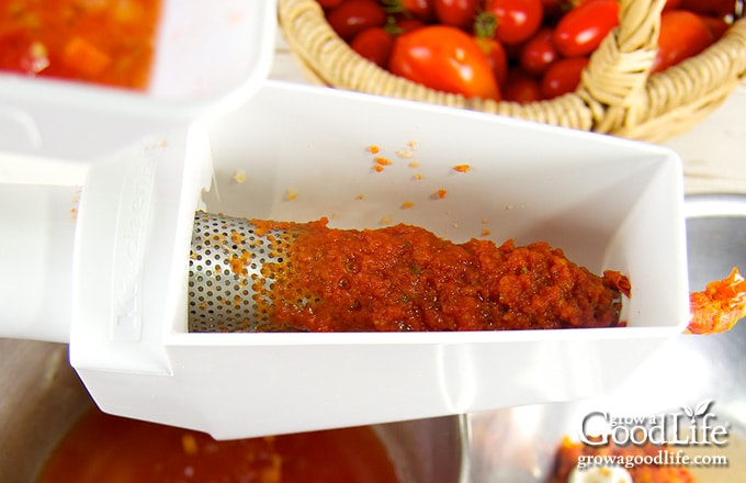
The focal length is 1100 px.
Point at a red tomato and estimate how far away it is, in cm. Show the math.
Pixel: (444, 62)
Opposite edges: (394, 42), (498, 87)
Span in the image = sqrt((498 - 394)**2 + (87 - 42)**2) = 113 px
Physical span ~ 6.5 cm
Distance from the camera = focal length * physical span / span in the image = 1100 * 6.5 / 113 = 63.3 cm
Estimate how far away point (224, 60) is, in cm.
38.0
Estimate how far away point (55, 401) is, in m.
0.557
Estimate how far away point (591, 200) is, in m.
0.525
